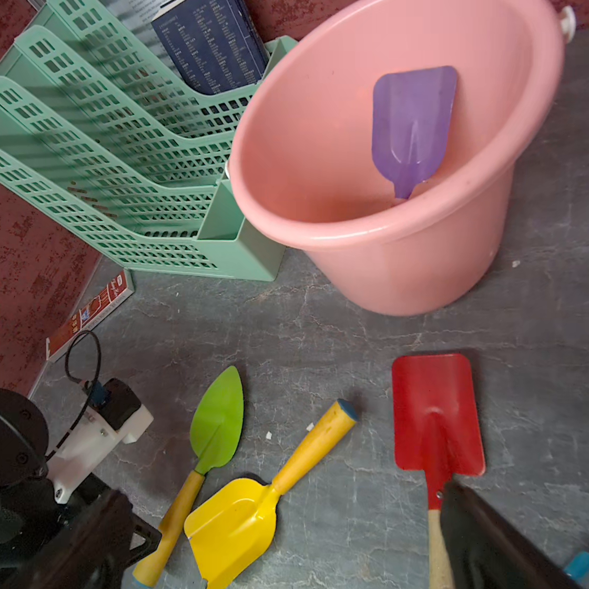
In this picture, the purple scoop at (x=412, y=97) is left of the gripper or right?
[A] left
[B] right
B
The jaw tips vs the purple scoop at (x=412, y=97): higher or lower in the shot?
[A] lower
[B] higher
A
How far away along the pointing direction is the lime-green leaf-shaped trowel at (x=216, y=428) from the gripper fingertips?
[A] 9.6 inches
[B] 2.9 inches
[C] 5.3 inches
A
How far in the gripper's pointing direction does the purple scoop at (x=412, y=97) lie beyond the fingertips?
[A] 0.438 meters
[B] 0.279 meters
B
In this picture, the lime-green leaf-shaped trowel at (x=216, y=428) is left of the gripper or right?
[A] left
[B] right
A
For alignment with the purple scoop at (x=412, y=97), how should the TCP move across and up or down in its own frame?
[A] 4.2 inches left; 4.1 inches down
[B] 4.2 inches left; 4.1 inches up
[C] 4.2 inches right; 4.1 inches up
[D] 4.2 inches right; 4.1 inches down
C
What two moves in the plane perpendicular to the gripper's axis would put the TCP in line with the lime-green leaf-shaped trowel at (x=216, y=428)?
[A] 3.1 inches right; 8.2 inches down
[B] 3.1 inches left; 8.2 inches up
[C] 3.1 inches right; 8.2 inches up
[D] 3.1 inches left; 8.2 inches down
D
